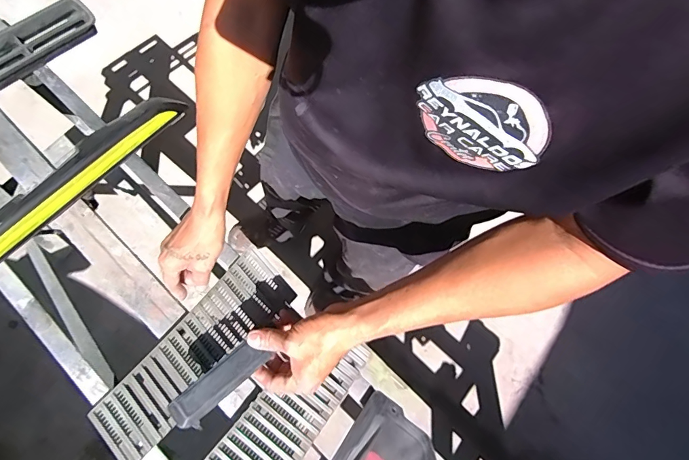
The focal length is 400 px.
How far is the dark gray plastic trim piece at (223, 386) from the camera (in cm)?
46.5
